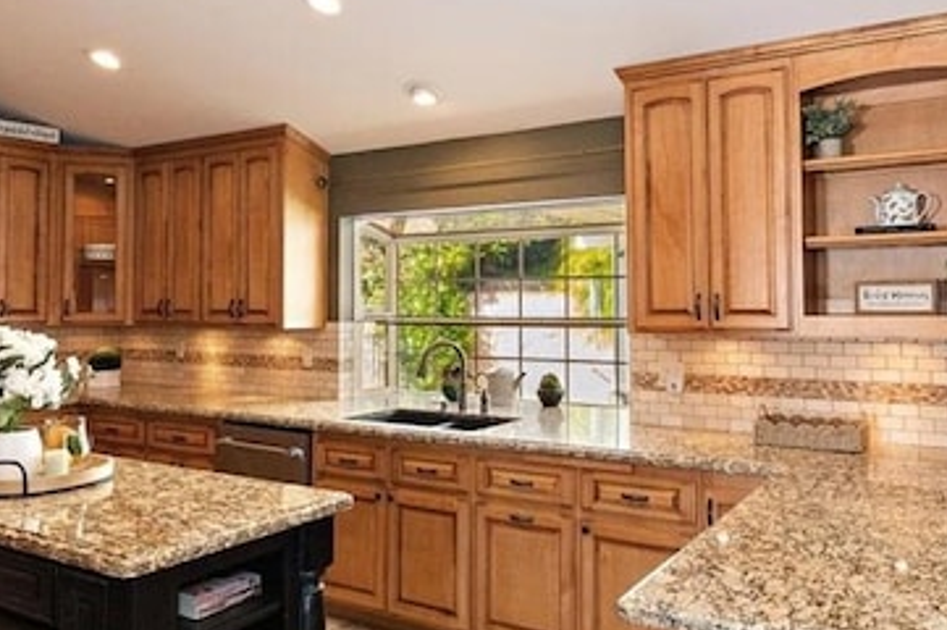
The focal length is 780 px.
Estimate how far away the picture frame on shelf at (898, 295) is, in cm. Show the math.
Edge pixels: (855, 297), (941, 297)
Real span ~ 32.5 cm
Span in the image = 941 - 855 = 86 px
Distance = focal length * real span / span in the image = 780 * 32.5 / 86 = 294.8 cm
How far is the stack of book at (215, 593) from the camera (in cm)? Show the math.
Edge pixels: (177, 609), (262, 580)
Real span ~ 23.0 cm
Span in the image = sqrt((262 - 177)**2 + (609 - 580)**2) = 90 px
Distance = focal length * real span / span in the image = 780 * 23.0 / 90 = 199.3 cm
